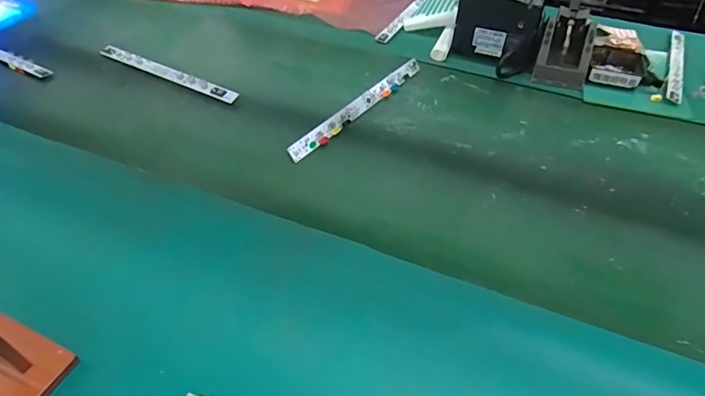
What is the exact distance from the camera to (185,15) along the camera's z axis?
0.86 meters

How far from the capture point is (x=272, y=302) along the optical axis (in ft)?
1.42

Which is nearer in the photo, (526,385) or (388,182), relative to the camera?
(526,385)

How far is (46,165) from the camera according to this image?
58.5cm

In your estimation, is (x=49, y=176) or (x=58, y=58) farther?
(x=58, y=58)

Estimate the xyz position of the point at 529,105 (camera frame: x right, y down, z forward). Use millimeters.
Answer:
(262, -137, 668)

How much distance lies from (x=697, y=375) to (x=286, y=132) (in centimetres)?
50.7

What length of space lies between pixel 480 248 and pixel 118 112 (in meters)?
0.53

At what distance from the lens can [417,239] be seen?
0.51 metres

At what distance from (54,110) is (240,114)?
278mm

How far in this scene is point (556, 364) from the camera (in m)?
0.40

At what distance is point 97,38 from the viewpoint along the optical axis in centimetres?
77.2

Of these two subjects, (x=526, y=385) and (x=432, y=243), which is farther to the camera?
(x=432, y=243)

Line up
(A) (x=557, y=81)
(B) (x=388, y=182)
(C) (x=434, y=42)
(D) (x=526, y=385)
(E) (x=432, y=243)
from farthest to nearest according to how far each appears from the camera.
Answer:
(C) (x=434, y=42)
(A) (x=557, y=81)
(B) (x=388, y=182)
(E) (x=432, y=243)
(D) (x=526, y=385)

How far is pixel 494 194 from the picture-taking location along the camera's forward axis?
1.778 ft

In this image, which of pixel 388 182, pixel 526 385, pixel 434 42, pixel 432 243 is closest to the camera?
pixel 526 385

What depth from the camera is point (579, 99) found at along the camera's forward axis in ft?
2.23

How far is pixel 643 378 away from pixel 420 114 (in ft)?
1.34

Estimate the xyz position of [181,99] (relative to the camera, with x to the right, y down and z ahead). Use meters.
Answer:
(-0.252, -0.146, 0.666)

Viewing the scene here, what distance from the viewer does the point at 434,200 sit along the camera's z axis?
1.764 feet

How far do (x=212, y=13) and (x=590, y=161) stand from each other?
0.71m

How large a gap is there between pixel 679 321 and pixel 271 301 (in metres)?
0.38

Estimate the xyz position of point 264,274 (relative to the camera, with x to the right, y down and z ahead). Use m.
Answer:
(-0.086, 0.075, 0.444)
